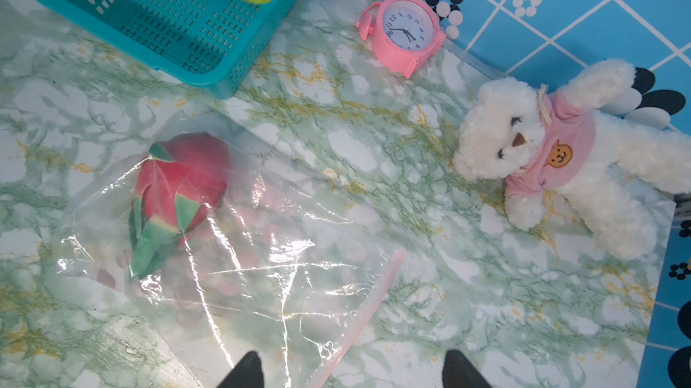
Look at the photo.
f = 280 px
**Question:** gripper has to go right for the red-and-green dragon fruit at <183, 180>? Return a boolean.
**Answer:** False

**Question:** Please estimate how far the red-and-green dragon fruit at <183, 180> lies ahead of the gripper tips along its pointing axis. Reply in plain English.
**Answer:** 23.2 centimeters forward.

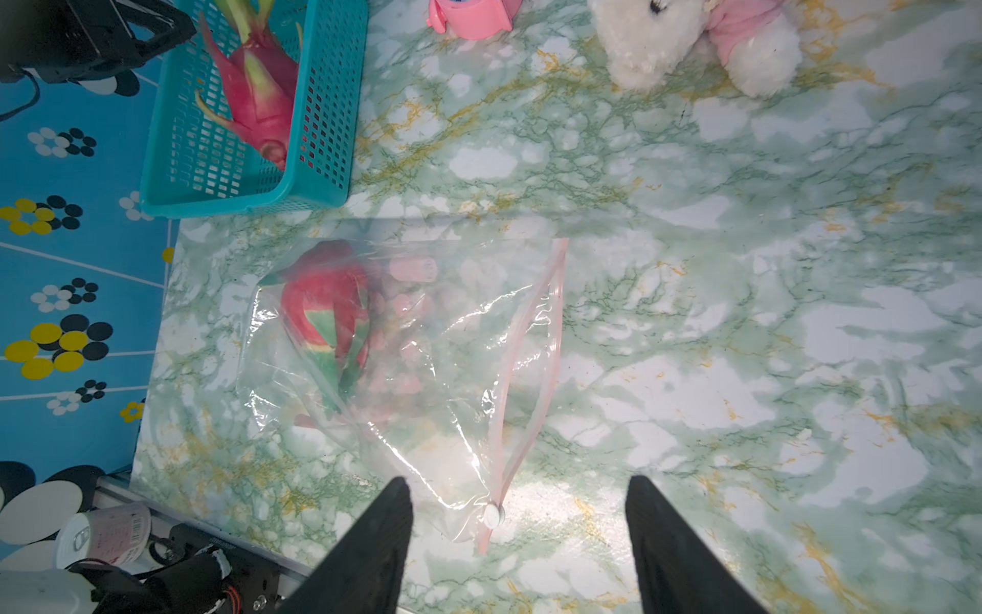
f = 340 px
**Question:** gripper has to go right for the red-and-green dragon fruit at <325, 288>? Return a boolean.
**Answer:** False

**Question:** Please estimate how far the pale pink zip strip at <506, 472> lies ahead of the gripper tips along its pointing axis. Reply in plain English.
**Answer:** 15.1 centimeters forward.

